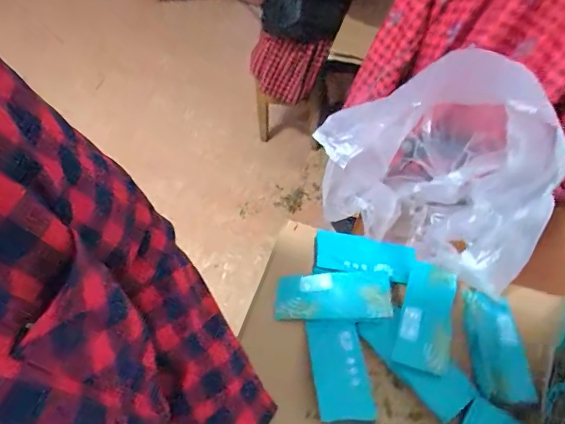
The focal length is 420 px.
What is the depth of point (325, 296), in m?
0.482
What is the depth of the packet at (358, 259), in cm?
51.2
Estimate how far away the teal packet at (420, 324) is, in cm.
46.7
